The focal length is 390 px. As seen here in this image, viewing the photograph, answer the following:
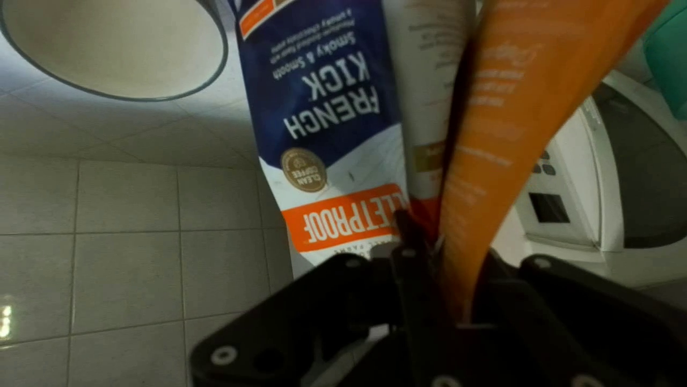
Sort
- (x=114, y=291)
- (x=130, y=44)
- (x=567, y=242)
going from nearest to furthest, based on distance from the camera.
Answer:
(x=130, y=44)
(x=567, y=242)
(x=114, y=291)

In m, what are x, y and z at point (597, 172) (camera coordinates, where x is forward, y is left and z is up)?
(0.269, -0.172, 0.015)

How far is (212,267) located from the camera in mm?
511

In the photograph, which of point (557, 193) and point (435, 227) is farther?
point (557, 193)

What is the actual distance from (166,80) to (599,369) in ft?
0.81

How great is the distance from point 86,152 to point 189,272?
19.0 centimetres

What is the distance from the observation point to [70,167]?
0.48 metres

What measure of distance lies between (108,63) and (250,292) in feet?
1.18

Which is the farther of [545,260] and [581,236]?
[581,236]

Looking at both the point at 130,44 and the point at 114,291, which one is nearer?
the point at 130,44

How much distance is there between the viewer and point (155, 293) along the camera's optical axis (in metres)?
0.47

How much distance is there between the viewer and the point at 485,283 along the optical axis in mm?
105

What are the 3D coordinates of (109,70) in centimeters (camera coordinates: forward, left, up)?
(22.6, 13.5, 7.1)

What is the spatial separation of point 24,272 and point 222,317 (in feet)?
0.69

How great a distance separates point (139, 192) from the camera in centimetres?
50.6

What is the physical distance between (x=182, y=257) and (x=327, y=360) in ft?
1.44

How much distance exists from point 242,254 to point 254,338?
467 mm

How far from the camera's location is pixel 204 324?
0.48 meters

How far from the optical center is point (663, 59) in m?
0.31

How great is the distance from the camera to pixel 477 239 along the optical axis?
0.369ft

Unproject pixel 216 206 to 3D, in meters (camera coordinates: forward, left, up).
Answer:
(0.549, 0.179, -0.015)

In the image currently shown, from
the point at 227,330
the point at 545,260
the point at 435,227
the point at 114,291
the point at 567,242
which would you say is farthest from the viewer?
the point at 114,291

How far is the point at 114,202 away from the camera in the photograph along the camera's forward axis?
0.49m
